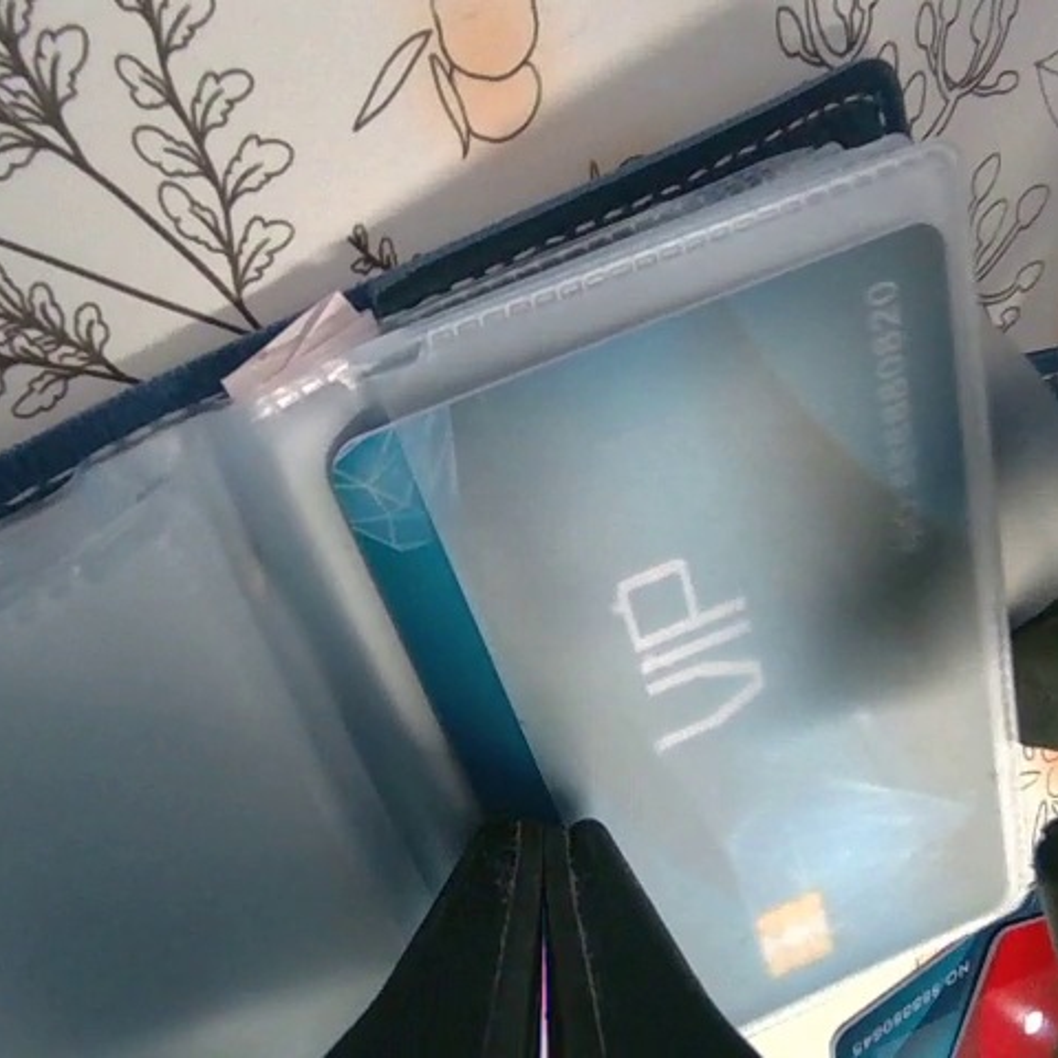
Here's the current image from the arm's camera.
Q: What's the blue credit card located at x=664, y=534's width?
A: Looks like 5.4 centimeters.
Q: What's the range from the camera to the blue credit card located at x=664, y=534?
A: Estimated at 8.3 centimeters.
